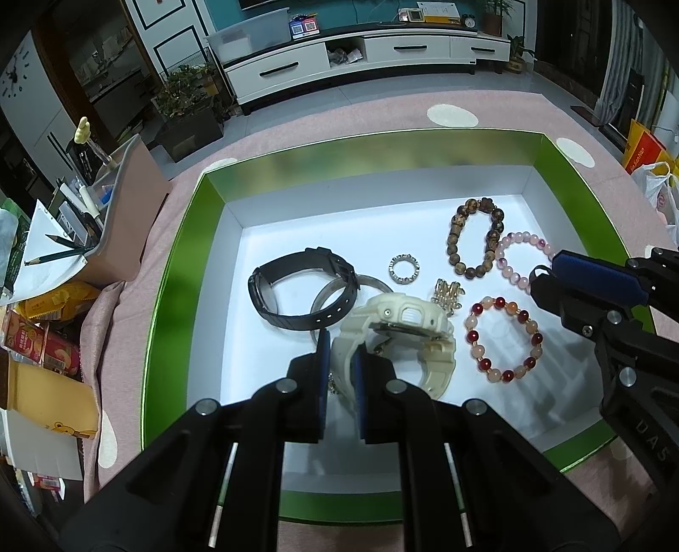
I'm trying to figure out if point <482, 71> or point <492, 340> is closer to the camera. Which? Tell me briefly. From the camera's viewpoint, the closer of point <482, 71> and point <492, 340> is point <492, 340>.
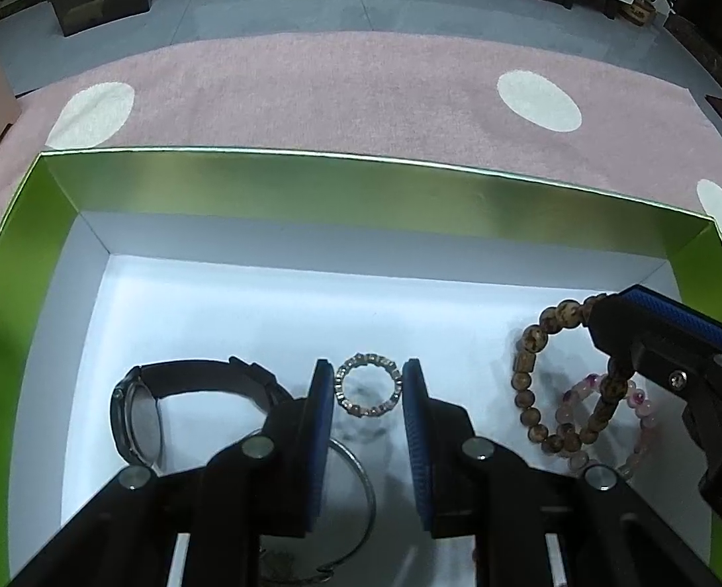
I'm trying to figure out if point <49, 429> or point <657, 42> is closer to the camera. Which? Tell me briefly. From the camera's viewpoint, the closer of point <49, 429> and point <657, 42> is point <49, 429>.
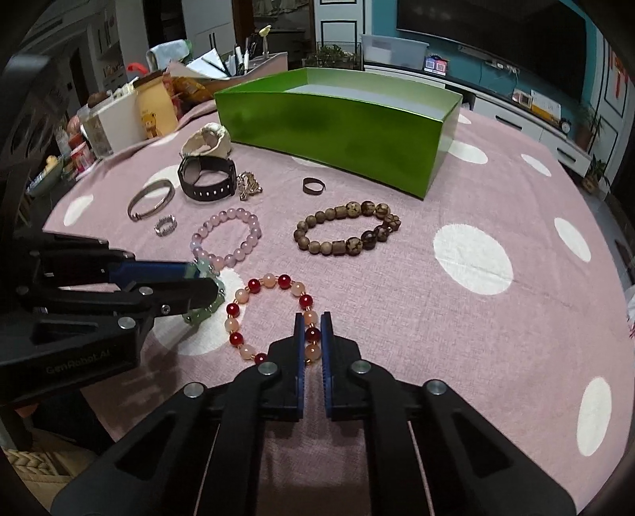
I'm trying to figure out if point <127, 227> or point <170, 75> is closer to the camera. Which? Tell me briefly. From the camera's viewpoint, the closer of point <127, 227> and point <170, 75> is point <127, 227>.
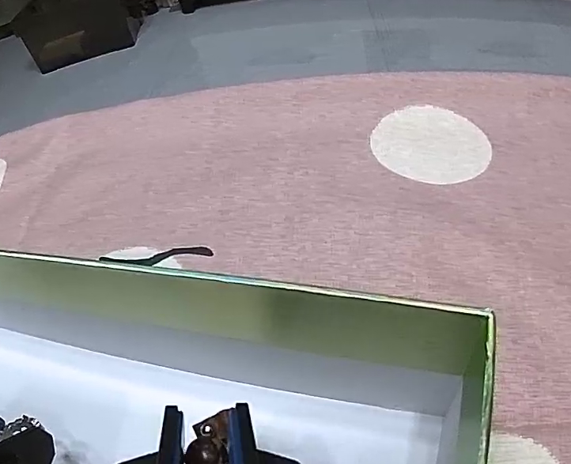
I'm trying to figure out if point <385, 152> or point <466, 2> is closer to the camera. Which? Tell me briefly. From the camera's viewpoint, the closer of point <385, 152> and point <466, 2> is point <385, 152>.
